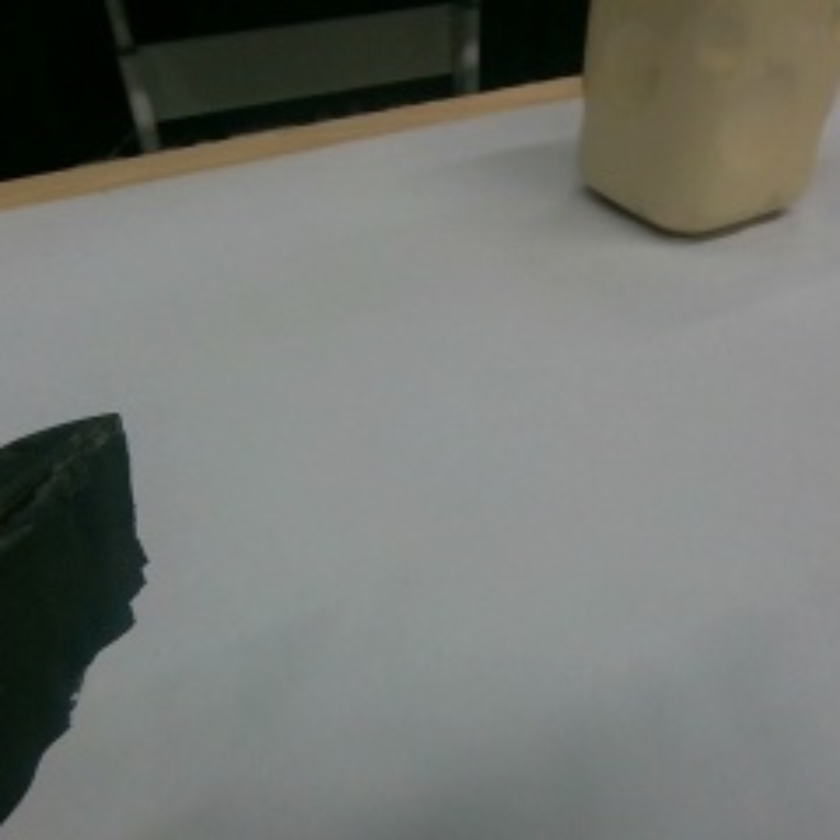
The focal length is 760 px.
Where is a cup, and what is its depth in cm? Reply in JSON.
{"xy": [715, 110], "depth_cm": 27.9}
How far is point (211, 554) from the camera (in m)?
0.192
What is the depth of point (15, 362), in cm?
26.0
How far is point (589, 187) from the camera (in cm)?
36.3
